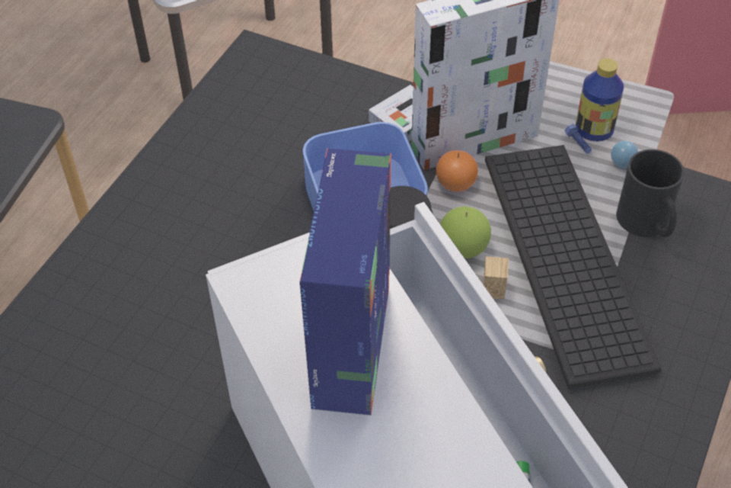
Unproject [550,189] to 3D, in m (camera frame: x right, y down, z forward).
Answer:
(0.285, -0.084, 1.679)

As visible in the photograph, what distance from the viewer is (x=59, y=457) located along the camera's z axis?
4.634ft

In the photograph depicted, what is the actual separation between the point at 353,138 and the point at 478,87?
210 millimetres

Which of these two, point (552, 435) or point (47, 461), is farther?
point (47, 461)

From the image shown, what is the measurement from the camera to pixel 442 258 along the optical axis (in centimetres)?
129.3

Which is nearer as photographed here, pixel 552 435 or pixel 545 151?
pixel 552 435

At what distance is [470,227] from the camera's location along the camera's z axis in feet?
5.14

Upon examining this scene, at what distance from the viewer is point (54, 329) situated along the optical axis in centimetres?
154.2

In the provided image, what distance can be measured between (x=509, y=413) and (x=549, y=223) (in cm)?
46.3

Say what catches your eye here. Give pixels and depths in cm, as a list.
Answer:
- bottle (600, 102): 170.4 cm
- ball (623, 153): 169.9 cm

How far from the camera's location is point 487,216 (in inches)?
65.65

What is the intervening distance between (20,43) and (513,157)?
185.9cm

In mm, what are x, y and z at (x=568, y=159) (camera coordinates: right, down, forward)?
(320, -133, 1724)

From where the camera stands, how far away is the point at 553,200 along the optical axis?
1.67 metres

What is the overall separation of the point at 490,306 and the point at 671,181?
542 mm

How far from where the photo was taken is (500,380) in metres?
1.24

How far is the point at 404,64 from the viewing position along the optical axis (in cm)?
300.1

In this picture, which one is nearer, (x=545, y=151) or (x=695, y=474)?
(x=695, y=474)
